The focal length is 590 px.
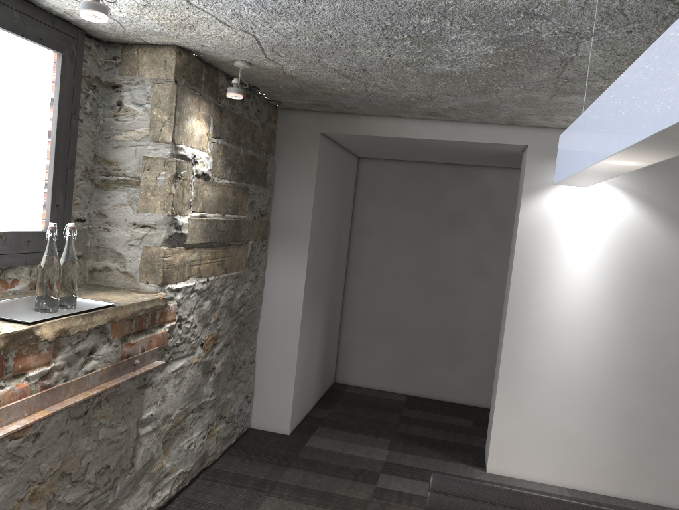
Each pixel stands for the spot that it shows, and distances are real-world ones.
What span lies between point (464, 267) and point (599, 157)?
4159 mm

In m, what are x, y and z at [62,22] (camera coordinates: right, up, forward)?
(-1.09, 0.91, 2.31)

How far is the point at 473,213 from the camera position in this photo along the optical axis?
16.2ft

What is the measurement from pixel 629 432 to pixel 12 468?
3229 mm

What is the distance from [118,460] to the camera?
7.76ft

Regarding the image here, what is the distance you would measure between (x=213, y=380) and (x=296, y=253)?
103cm

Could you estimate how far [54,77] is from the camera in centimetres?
234

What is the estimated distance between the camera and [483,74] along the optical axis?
2460 mm

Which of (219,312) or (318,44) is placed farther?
(219,312)

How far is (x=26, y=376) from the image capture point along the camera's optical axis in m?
1.81

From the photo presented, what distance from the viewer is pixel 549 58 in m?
2.15

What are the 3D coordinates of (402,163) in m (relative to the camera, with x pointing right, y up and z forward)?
(0.54, 0.79, 5.06)

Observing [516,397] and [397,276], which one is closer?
[516,397]

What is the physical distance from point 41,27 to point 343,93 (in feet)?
4.92

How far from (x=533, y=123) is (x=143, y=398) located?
2.58 m

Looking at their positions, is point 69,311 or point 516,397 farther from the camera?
point 516,397

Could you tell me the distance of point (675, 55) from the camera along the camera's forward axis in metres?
0.59

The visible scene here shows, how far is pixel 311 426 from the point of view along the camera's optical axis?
163 inches

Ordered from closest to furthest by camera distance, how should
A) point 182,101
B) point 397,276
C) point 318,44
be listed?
point 318,44 → point 182,101 → point 397,276

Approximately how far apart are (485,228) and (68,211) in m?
3.41

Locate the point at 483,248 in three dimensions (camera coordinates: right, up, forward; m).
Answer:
(1.21, 0.06, 4.95)

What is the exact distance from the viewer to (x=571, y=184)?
4.36 feet

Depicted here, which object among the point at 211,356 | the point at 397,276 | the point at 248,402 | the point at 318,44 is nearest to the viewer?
the point at 318,44
